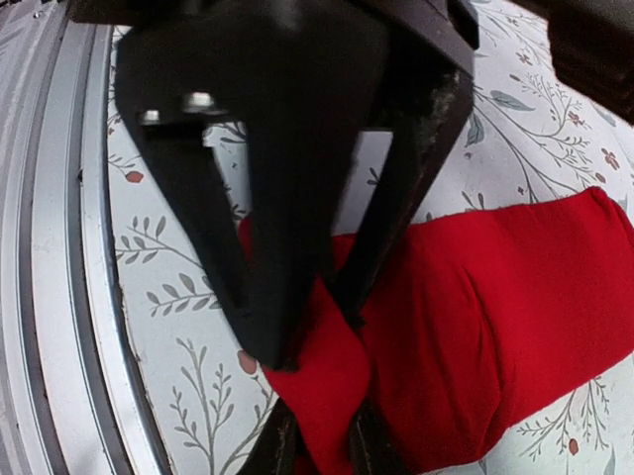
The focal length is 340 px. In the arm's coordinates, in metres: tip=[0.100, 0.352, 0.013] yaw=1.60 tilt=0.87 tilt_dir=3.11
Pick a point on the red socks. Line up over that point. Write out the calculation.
Red socks: pixel (495, 307)
Spot straight below the gripper: (323, 407)
Gap right in the image ≈ 0.060 m
Gap up in the image ≈ 0.028 m
Image right, in the arm's axes = (cos(yaw), sin(yaw)) = (cos(1.60), sin(1.60)) = (-0.029, 1.000)
Image up, in the arm's axes = (-sin(yaw), cos(yaw)) = (-1.000, -0.029)
Move = gap right × image right + gap up × image up = 0.060 × (-0.029, 1.000) + 0.028 × (-1.000, -0.029) = (-0.030, 0.059) m
Goal = tip + move = (0.100, 0.352) + (-0.030, 0.059) = (0.070, 0.411) m
Length of the move = √((-0.030)² + 0.059²) = 0.066 m
Lined up already (within 0.02 m)? 0.066 ≥ 0.02, so no
